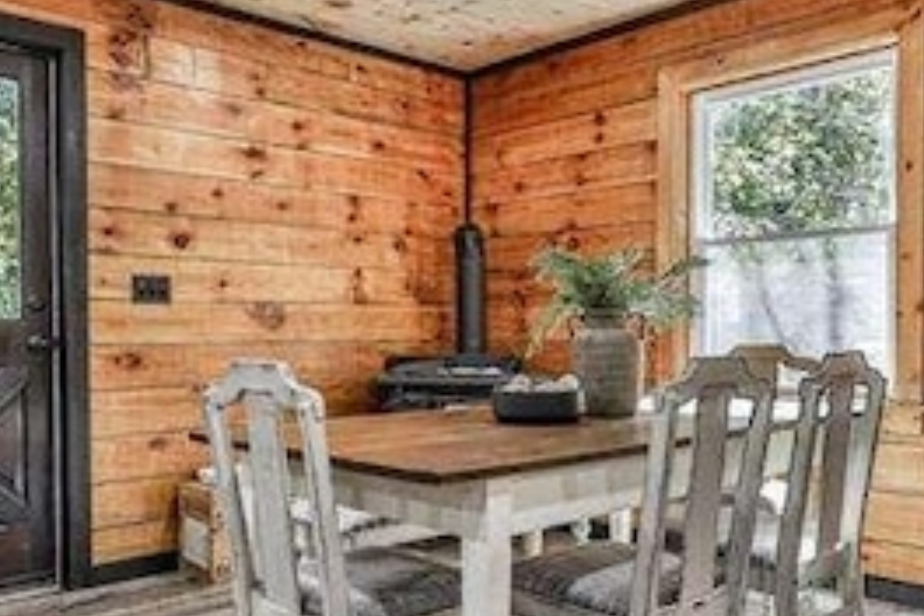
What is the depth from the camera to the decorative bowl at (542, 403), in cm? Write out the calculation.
Opposite edges: (490, 400), (582, 400)
Actual size parallel to the image plane ≈ 23.8 cm
Apparent size = 582 − 490 = 92 px
Focal length ≈ 970 px
Depth = focal length × actual size ÷ apparent size = 970 × 23.8 ÷ 92 = 250.9 cm
